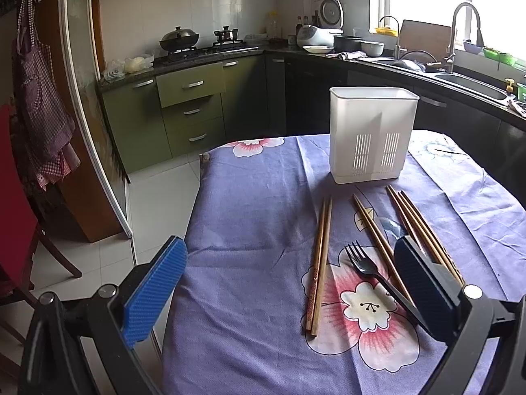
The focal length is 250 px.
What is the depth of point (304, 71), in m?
1.517
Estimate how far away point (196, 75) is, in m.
1.532
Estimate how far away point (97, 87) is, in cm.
127.4
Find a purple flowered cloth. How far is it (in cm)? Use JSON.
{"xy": [251, 229], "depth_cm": 35.3}
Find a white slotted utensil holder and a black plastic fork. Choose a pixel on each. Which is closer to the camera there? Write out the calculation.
White slotted utensil holder: at (372, 134), depth ≈ 38.6 cm
Black plastic fork: at (366, 267), depth ≈ 28.7 cm
Compare the depths: 28.7 < 38.6
Closer to the camera: black plastic fork
